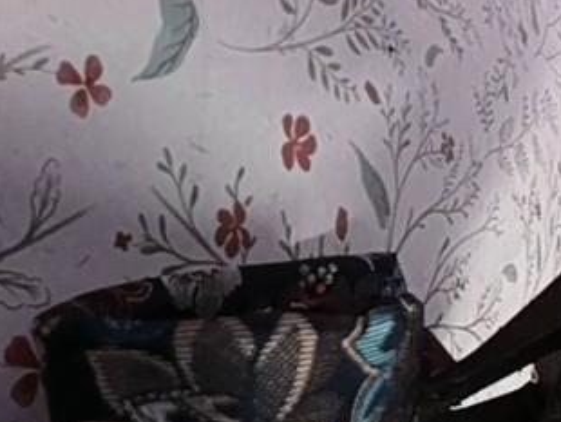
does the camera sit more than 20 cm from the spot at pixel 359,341 No
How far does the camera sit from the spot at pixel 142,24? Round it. ~13 cm
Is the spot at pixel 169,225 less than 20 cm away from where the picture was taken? Yes
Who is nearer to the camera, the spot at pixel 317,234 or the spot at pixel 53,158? The spot at pixel 53,158
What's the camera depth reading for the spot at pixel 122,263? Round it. ~12 cm
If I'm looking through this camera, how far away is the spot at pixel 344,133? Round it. ~19 cm
